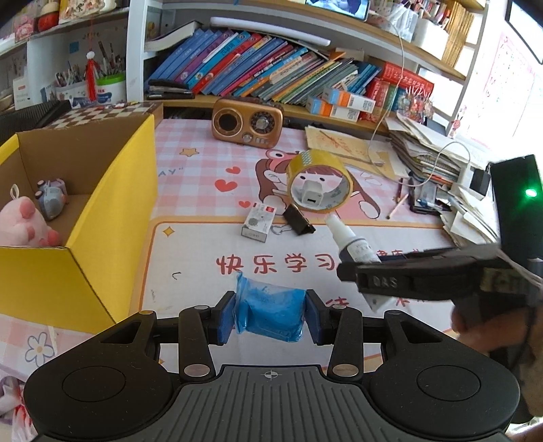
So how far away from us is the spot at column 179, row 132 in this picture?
47.9 cm or so.
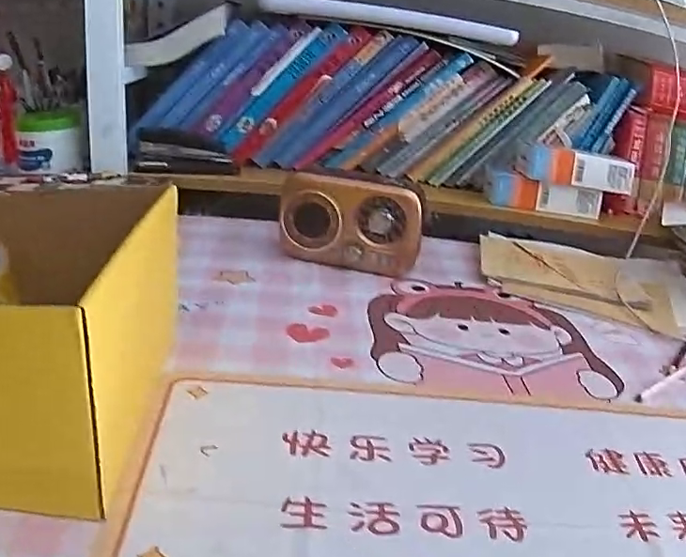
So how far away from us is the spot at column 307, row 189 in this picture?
65.8 cm or so.
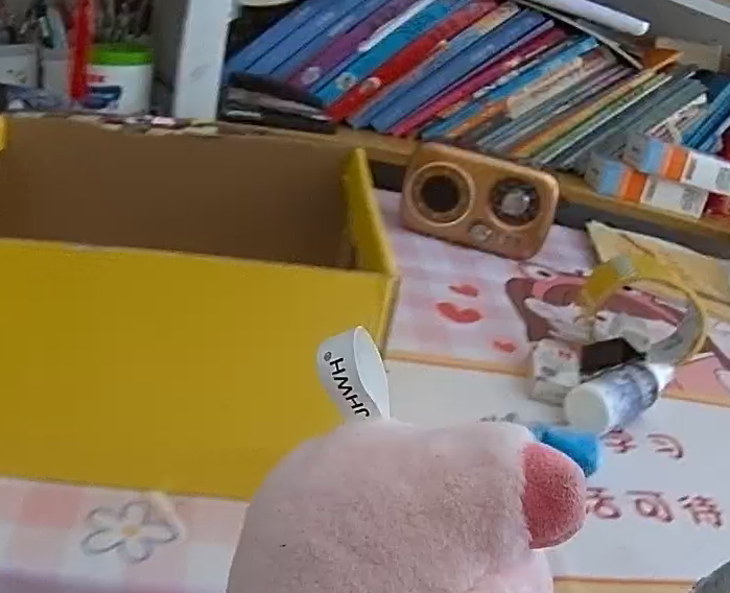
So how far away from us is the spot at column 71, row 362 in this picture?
30.2 cm or so.
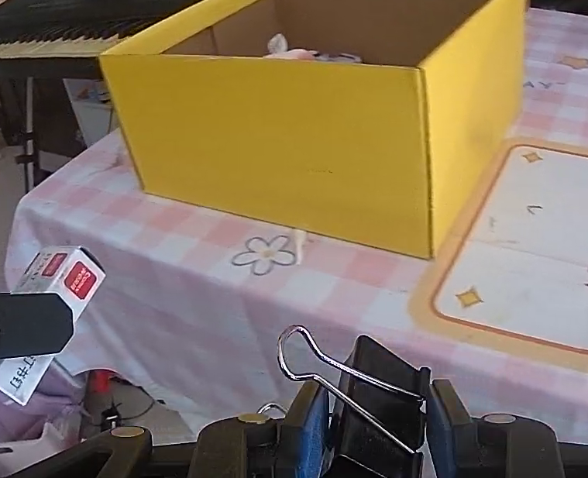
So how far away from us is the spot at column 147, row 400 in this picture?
120.7 cm or so.
